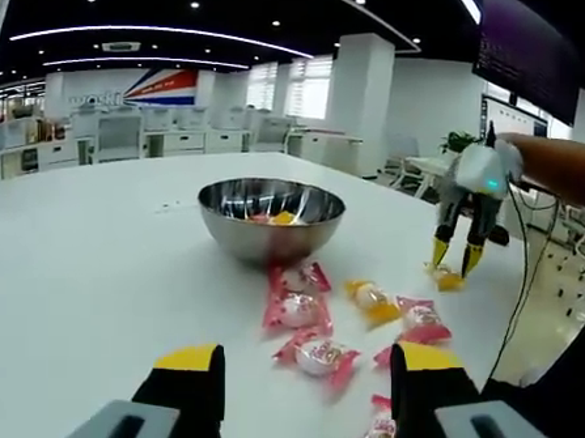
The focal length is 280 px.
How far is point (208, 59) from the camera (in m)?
5.65
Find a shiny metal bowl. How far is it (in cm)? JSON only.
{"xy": [230, 203], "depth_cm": 41.4}
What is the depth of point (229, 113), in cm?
247.9
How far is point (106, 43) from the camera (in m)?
3.96
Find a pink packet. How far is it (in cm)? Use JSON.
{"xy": [321, 357], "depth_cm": 20.8}
